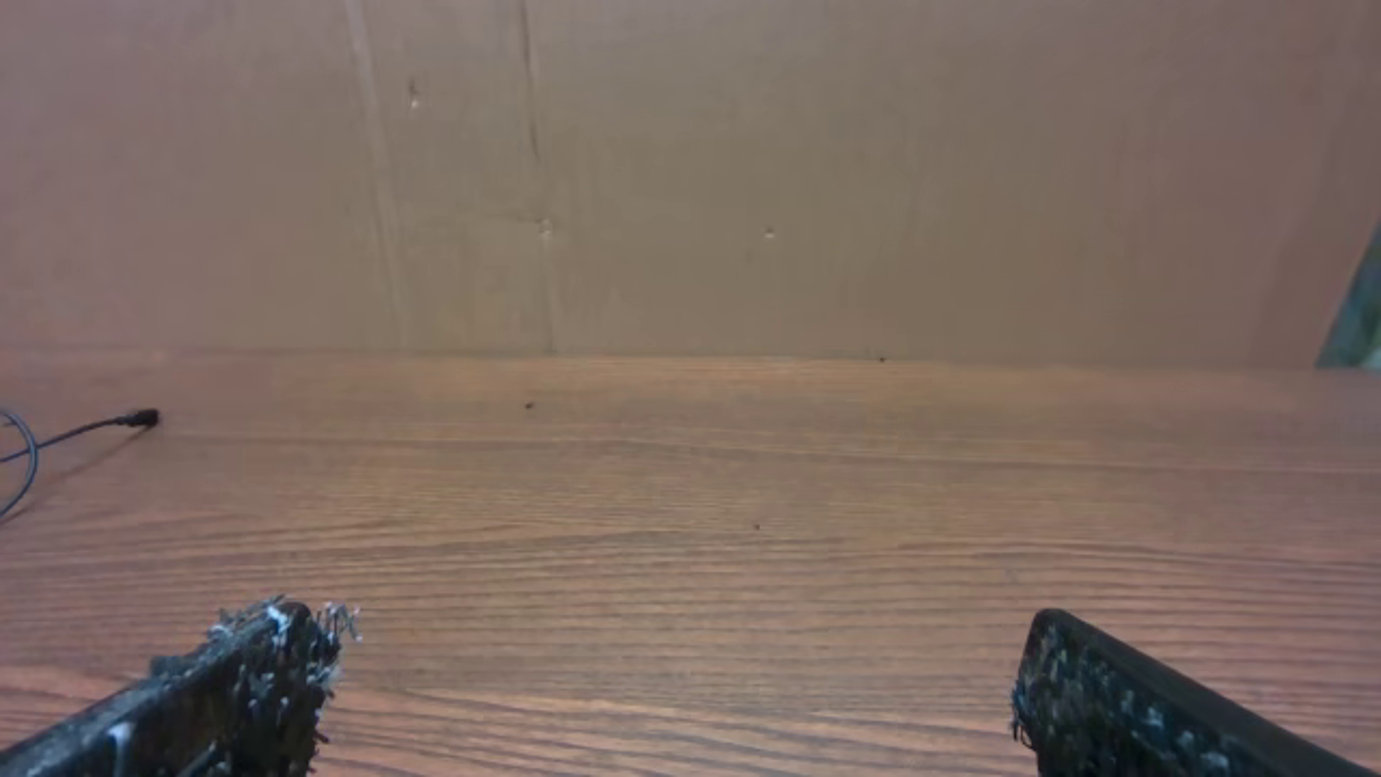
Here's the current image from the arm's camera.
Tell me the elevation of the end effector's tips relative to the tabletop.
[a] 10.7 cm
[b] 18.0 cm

[b] 18.0 cm

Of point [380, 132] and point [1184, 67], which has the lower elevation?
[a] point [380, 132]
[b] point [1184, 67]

[a] point [380, 132]

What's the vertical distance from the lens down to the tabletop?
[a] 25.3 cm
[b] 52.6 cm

[a] 25.3 cm

